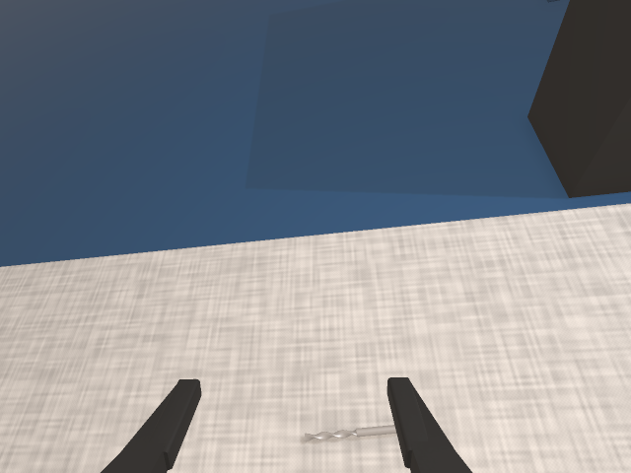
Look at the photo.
**Question:** Looking at this photo, is point [3, 191] or point [616, 289] farther from where the picture was taken? Reply in plain English.
**Answer:** It would be point [3, 191].

**Question:** Looking at this photo, is point [165, 285] or point [142, 391] farther from where the picture was taken? Reply in plain English.
**Answer:** It would be point [165, 285].

**Question:** Looking at this photo, is point [467, 328] or point [609, 166] farther from where the picture was taken? Reply in plain English.
**Answer:** It would be point [609, 166].

**Question:** Please compute the straight-line distance between point [492, 136] and point [165, 285]. Use centimetres. Reply in plain English.
**Answer:** It's about 143.5 cm.

